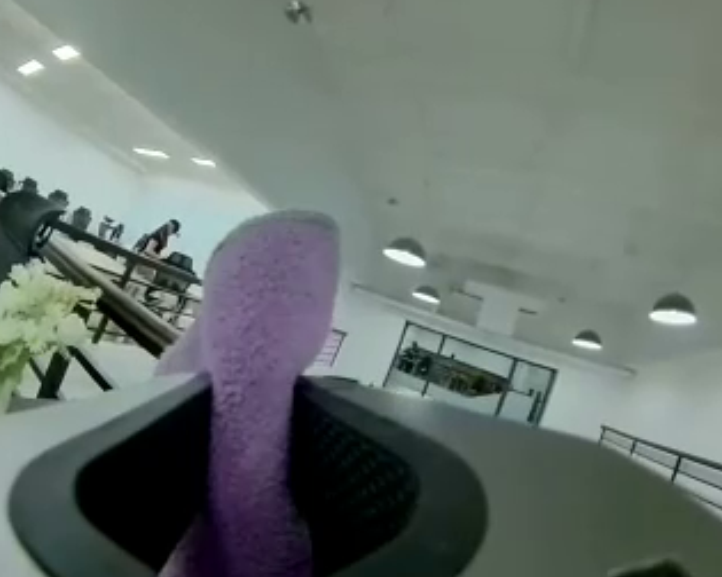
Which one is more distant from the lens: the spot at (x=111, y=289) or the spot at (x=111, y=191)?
the spot at (x=111, y=191)

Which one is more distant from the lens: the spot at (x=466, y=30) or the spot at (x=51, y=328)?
the spot at (x=466, y=30)

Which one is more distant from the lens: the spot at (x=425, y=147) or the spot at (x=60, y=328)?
the spot at (x=425, y=147)

